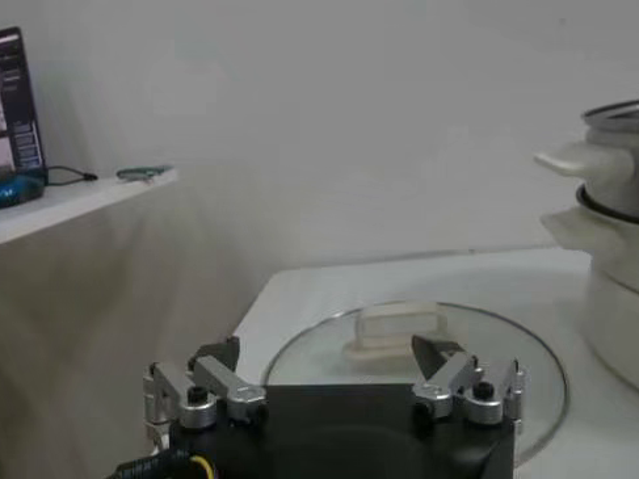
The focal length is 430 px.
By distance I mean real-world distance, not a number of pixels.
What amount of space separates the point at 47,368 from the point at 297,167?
2.432ft

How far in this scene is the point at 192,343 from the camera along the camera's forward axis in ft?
2.82

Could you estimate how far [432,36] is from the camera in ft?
2.06

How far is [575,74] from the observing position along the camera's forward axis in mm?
615

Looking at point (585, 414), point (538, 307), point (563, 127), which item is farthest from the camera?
point (563, 127)

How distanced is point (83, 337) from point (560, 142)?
3.172 ft

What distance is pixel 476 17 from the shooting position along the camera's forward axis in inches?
24.14

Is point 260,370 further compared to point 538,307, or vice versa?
point 538,307

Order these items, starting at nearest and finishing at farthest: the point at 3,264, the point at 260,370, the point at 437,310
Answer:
1. the point at 437,310
2. the point at 260,370
3. the point at 3,264

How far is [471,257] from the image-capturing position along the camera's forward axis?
69.4 centimetres

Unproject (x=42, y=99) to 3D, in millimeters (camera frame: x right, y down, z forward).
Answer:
(-498, -252, 753)

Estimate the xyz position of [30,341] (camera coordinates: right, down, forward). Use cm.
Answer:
(-64.4, 22.8, 92.9)

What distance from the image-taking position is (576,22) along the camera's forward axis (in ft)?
1.95

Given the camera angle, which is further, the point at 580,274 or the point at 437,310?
the point at 580,274

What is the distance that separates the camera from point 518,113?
2.108ft

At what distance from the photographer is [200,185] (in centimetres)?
75.7

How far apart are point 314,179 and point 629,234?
0.47 meters

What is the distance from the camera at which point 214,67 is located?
2.268 ft

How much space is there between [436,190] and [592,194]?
329 mm

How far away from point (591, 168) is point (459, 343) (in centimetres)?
22.5

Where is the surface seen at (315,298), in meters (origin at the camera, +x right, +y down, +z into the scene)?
(-0.006, 0.086, 0.631)

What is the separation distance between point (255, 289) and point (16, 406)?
706 millimetres
